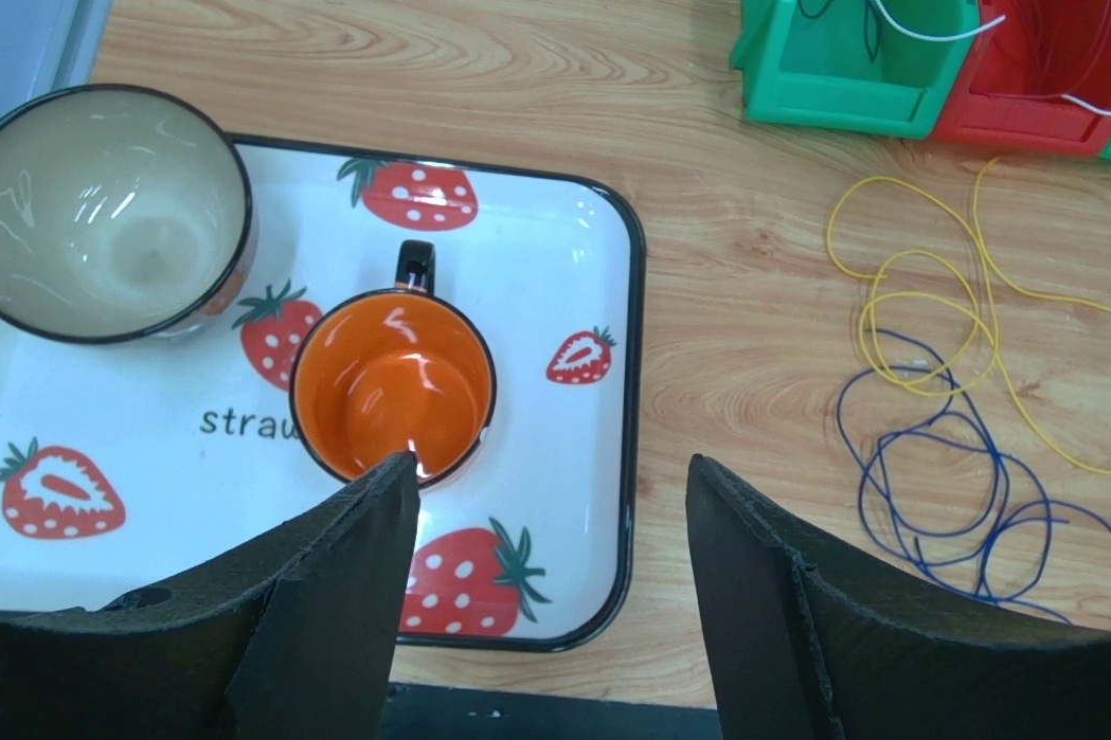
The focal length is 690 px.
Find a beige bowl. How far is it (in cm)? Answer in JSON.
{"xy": [100, 215], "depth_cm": 35.0}
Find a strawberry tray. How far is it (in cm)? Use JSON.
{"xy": [616, 397], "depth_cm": 39.1}
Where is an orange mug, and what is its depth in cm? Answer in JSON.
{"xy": [391, 390], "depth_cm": 37.0}
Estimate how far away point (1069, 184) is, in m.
0.472
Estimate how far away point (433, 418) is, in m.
0.369
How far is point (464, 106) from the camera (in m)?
0.425
